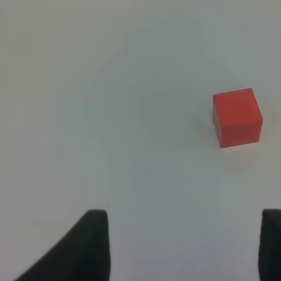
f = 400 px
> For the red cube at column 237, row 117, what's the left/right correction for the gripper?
Right 5.3 centimeters.
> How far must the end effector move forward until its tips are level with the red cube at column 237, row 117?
Approx. 23.5 centimeters.
